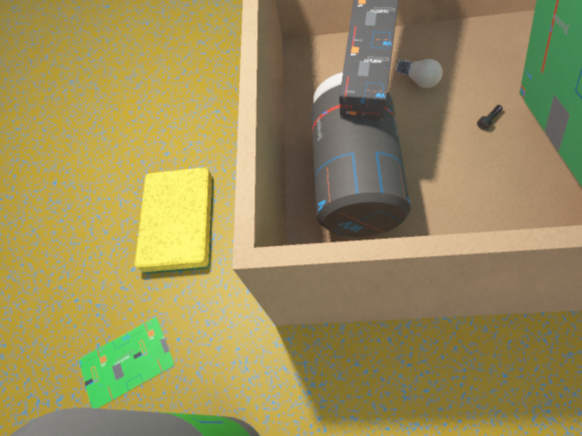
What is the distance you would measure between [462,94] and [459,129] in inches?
2.06

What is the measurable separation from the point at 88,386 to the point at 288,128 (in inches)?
13.74

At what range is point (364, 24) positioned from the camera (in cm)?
37.9

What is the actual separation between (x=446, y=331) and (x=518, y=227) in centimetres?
13.1

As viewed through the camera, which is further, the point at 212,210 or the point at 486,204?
the point at 212,210

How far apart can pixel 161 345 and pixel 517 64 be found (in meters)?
0.52

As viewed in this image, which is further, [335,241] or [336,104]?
[335,241]

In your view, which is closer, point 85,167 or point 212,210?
point 212,210

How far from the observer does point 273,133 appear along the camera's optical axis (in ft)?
1.34

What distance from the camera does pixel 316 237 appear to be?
0.45 meters

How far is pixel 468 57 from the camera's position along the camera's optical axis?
0.53 metres

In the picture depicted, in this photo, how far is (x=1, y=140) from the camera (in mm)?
569

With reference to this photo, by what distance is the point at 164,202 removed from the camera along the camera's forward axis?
18.31 inches

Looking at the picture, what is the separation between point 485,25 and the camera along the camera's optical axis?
1.797 feet

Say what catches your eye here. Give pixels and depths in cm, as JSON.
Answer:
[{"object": "jar", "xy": [356, 168], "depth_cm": 37.7}, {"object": "bulb", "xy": [421, 72], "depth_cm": 49.2}, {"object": "bolt", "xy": [487, 119], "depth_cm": 46.8}, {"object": "sponge", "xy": [175, 222], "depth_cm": 45.2}]

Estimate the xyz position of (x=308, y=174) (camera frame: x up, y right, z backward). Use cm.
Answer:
(4.9, 2.0, -48.3)

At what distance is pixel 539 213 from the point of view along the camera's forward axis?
429 mm

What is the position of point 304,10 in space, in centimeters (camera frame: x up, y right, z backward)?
(26.5, 1.7, -54.2)
